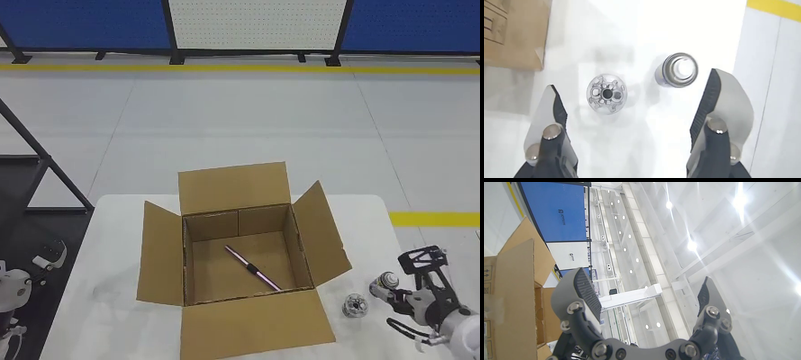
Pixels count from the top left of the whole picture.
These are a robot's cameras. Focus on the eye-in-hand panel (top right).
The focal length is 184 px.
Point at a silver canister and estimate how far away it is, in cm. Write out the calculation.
Location: (676, 69)
Opposite edges: (676, 53), (676, 88)
Size in pixels = 88 - 53 = 35 px
Real size: about 4.4 cm
Distance from the camera = focal length * real size / size in pixels = 184 * 4.4 / 35 = 23.1 cm
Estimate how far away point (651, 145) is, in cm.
32.3
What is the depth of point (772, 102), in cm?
94.2
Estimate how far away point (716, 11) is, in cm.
33.1
